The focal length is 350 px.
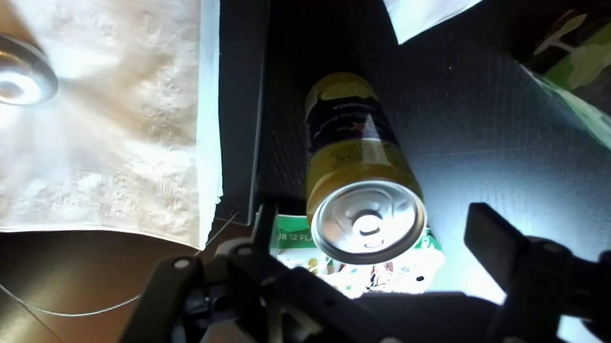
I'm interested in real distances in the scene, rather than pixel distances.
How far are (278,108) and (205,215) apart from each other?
0.362 ft

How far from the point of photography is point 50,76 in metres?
0.174

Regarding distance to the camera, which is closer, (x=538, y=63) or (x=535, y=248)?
(x=535, y=248)

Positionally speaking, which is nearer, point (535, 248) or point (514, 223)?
point (535, 248)

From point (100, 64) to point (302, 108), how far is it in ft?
0.486

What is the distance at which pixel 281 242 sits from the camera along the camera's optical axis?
1.085ft

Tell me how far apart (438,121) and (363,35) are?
0.098 m

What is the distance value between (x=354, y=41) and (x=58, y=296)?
1.429ft

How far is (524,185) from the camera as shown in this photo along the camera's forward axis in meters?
0.332

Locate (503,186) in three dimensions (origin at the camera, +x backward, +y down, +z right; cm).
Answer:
(-33.3, 1.4, 18.8)

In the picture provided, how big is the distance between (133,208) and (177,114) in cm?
7.5

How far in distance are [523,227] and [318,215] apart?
0.302 metres

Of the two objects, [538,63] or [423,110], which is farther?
[423,110]

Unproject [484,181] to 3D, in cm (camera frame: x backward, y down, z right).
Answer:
(-32.9, 0.9, 16.8)

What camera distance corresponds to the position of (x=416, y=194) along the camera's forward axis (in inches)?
6.09

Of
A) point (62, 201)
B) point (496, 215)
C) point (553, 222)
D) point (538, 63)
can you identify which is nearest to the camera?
point (496, 215)

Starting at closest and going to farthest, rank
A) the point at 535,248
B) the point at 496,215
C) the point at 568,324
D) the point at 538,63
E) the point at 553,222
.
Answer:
the point at 535,248 → the point at 496,215 → the point at 538,63 → the point at 553,222 → the point at 568,324

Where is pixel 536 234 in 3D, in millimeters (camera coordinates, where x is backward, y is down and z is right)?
(-369, 67, 243)

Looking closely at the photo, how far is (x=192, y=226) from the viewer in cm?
21.8

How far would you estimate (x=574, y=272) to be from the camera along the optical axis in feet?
0.357

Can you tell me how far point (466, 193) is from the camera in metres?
0.336

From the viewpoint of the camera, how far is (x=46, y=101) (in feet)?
0.593

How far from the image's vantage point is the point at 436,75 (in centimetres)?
27.1
